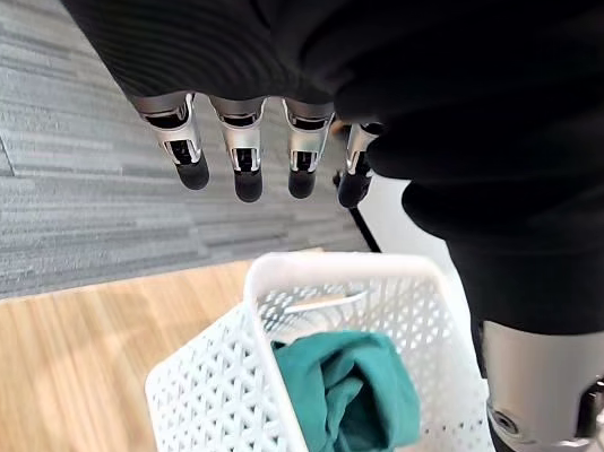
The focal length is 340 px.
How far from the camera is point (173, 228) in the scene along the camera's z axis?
88.3 cm

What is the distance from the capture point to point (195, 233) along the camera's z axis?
91.3 cm

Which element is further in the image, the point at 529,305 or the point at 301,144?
the point at 301,144

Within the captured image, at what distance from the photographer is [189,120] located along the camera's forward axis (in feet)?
0.427

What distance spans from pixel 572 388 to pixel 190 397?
189mm

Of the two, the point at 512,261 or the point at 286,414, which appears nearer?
the point at 512,261

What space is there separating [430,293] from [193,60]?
0.281 meters

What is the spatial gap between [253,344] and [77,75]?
1.045m

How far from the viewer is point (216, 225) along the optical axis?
3.171 ft

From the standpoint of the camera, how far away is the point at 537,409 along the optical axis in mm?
63

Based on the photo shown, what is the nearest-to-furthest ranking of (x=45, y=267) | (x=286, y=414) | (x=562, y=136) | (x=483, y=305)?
(x=562, y=136) < (x=483, y=305) < (x=286, y=414) < (x=45, y=267)

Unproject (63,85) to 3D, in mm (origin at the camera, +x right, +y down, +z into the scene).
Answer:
(-585, -344, 897)

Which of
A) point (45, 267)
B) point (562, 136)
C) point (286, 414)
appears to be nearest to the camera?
point (562, 136)

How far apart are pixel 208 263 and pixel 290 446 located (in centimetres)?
78.9

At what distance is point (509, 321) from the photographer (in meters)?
0.065

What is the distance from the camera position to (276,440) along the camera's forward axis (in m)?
0.147

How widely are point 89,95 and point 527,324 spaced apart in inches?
43.15

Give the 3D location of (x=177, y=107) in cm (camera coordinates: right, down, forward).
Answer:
(-3.6, -3.4, 10.4)

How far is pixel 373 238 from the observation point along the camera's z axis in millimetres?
1590

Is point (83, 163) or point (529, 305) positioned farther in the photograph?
point (83, 163)

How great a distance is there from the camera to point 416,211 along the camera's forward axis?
0.069m

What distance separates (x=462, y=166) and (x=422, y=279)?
26.2 cm

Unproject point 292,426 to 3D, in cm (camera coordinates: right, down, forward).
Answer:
(-0.4, 8.8, 14.4)
